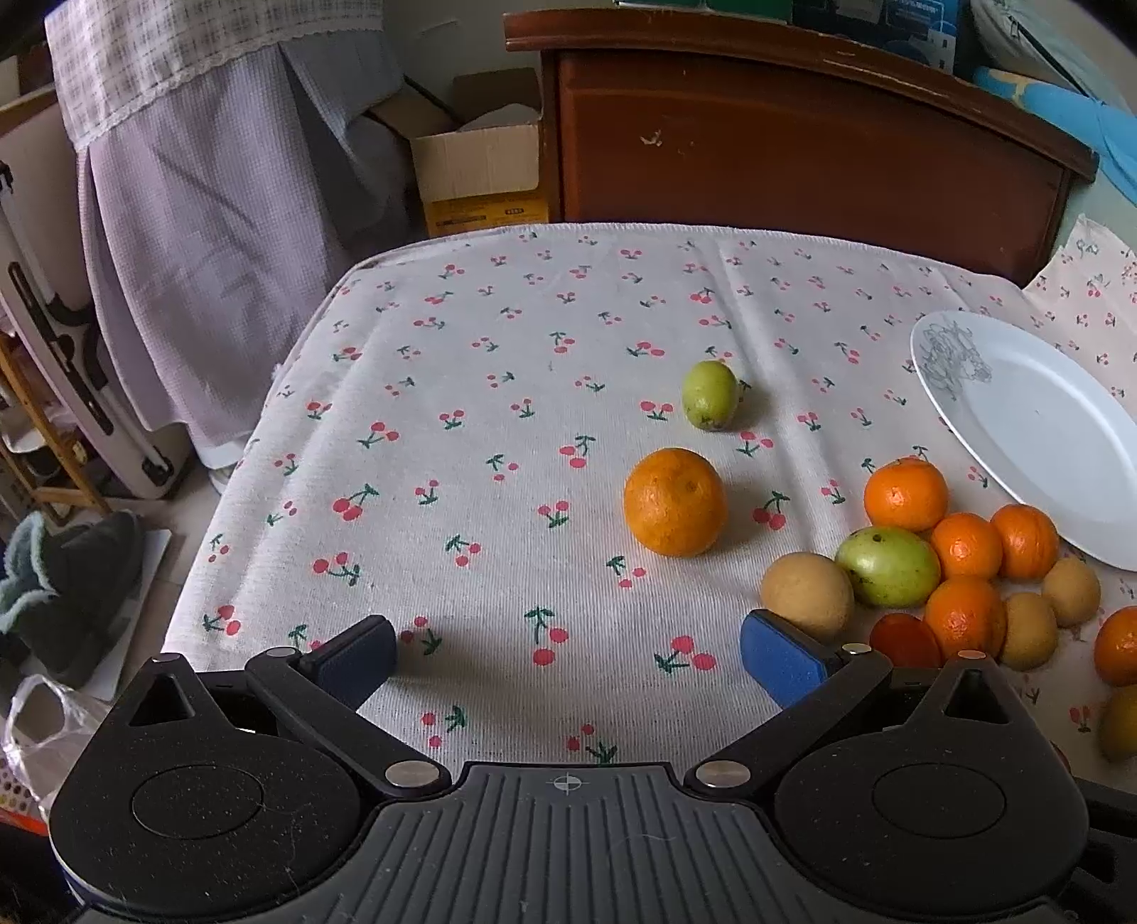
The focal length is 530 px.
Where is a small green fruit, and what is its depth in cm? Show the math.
Location: (708, 386)
Opposite edges: (681, 393), (737, 397)
Size in the image = √((737 − 681)² + (397 − 393)²) = 56 px
Physical size ≈ 2.3 cm
Distance = focal length × physical size ÷ size in the image = 530 × 2.3 ÷ 56 = 21.8 cm
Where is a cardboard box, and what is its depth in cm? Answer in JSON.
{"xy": [480, 175], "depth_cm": 44.2}
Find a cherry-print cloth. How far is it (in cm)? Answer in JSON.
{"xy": [460, 418], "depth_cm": 22.3}
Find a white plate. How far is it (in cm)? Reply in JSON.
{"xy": [1024, 415], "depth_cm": 21.6}
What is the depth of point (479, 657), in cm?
15.1
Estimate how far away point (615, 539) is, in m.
0.180
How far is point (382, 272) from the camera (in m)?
0.326
